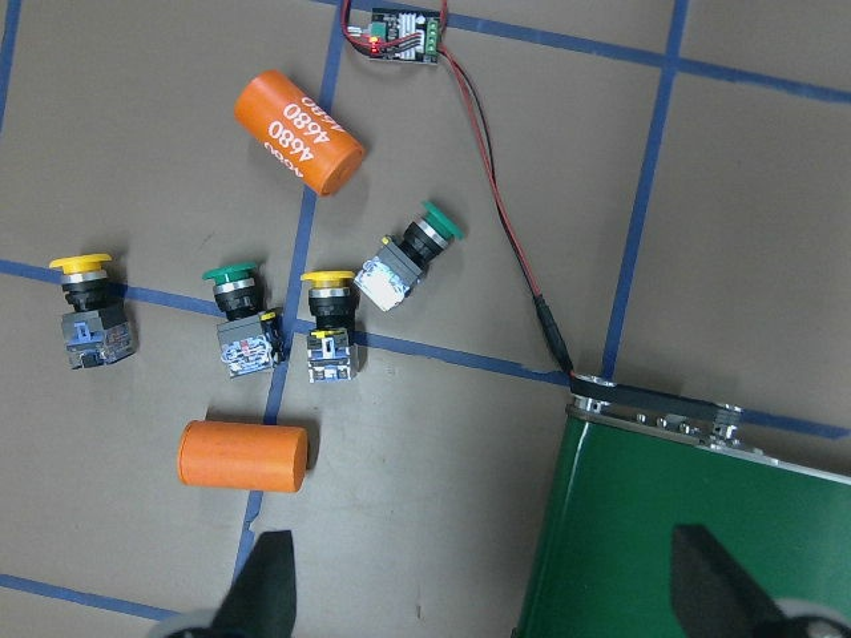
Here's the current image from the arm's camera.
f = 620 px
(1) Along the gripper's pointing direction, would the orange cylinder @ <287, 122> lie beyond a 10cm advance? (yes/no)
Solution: Yes
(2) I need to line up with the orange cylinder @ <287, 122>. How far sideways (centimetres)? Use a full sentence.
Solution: The TCP must translate sideways to align with the orange cylinder @ <287, 122>, by 10.8cm to the left.
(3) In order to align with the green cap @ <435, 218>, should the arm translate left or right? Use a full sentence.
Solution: To grasp the green cap @ <435, 218>, the jaws have to slide left.
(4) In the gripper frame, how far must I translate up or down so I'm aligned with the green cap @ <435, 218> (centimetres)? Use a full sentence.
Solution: The up/down offset of the green cap @ <435, 218> from the tool axis, in the tool frame, is 9.8cm up.
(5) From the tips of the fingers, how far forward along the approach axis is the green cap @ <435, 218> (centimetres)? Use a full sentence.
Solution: Only counting the approach direction, the green cap @ <435, 218> is forward of the fingertip plane by 28.0cm.
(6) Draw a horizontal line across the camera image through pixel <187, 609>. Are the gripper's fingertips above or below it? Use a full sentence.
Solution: In the camera image, the gripper's fingertips are above pixel <187, 609>.
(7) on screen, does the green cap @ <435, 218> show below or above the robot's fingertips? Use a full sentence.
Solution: In the picture, the green cap @ <435, 218> is above the robot's fingertips.
